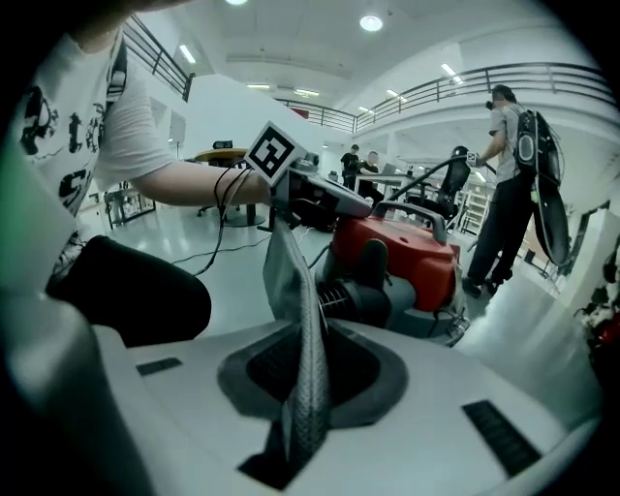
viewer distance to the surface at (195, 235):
1.16 metres
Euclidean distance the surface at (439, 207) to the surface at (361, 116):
6.11 metres
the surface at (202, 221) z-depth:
1.56 metres
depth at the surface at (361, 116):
4.80 metres
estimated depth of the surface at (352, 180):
2.87 metres
